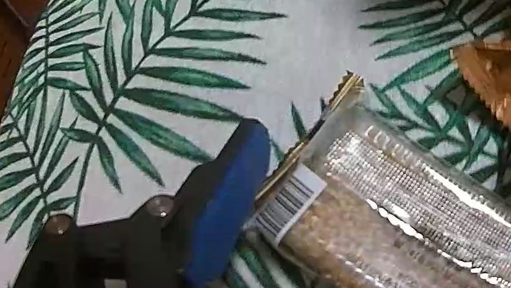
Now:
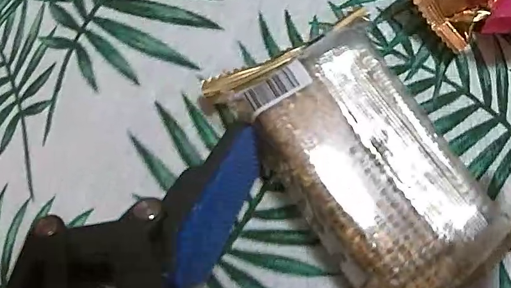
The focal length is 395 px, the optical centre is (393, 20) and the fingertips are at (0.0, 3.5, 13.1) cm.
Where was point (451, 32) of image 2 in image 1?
out of view
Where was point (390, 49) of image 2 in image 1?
[443, 135]
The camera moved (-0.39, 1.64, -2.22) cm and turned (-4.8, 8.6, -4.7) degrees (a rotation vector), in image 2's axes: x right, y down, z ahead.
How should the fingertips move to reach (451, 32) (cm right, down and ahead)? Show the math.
Match in image 1: out of view, so can't triangulate
Depth by eye ≈ 15.0 cm
Right of the camera = (x − centre x) × depth / focal length = (451 − 393) × 15.0 / 395 = 2.2 cm
Down from the camera = (y − centre y) × depth / focal length = (32 − 20) × 15.0 / 395 = 0.5 cm
From the fingertips = (right, down, depth) − fingertips = (2.2, 0.5, 15.0) − (0.0, 3.5, 13.1) = (2.2, -3.0, 1.9) cm
Is that point where the fingertips would close? no
